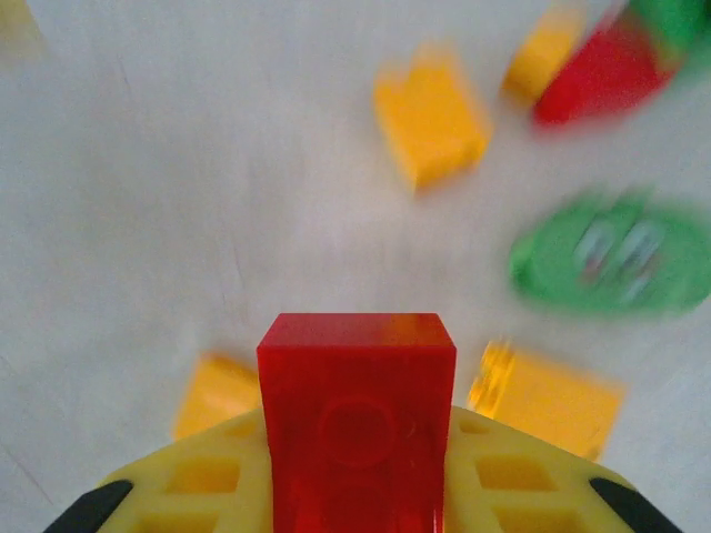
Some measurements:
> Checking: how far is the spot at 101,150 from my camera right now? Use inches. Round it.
It's 8 inches away.
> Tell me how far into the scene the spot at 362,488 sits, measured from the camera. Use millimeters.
I'd estimate 67 millimeters.
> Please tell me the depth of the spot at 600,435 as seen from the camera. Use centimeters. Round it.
Its depth is about 15 centimeters.
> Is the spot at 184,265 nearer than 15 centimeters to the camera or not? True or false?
false
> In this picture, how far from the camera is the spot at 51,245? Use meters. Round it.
Close to 0.22 meters.
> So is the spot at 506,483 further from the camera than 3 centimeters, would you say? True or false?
true
